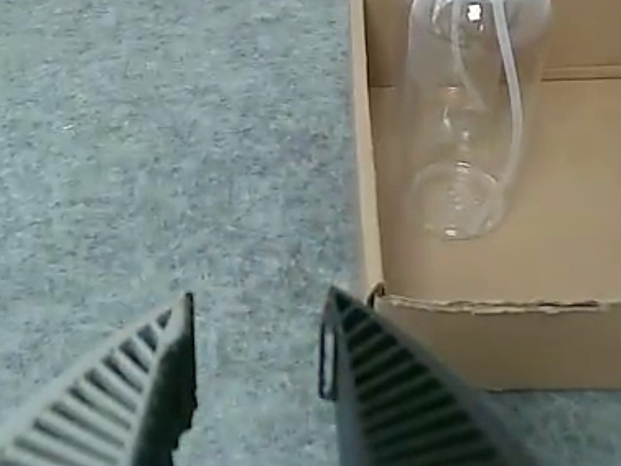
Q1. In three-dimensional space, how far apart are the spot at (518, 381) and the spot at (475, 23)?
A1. 10.9 cm

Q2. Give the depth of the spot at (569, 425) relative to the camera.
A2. 23.3 cm

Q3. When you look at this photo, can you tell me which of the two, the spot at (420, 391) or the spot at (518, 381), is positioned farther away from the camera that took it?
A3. the spot at (518, 381)

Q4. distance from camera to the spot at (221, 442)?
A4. 23.3 cm

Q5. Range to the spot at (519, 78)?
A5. 24.3 cm

